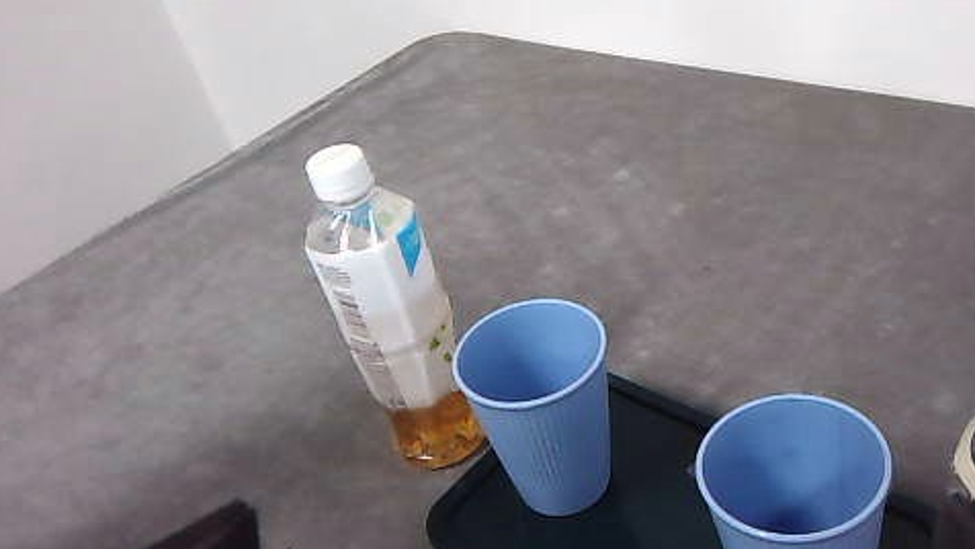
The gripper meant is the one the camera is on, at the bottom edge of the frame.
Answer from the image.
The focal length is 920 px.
- How far the fingers are from the cups? Tell me briefly.
- Distance from the fingertips to the cups: 34.1 centimeters.
